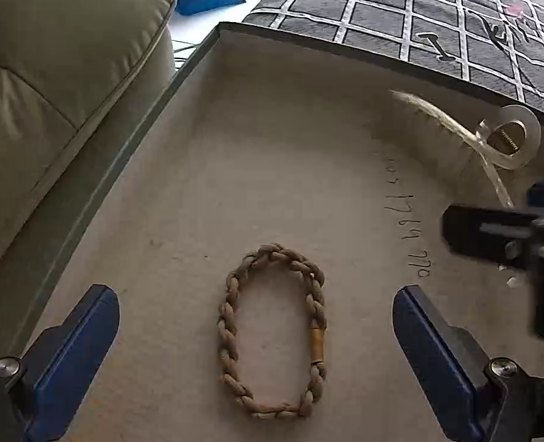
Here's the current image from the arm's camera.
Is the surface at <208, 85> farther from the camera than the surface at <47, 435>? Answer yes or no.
Yes.
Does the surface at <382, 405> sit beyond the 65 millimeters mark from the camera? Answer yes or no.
Yes.
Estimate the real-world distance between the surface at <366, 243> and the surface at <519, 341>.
Approximately 83 millimeters.
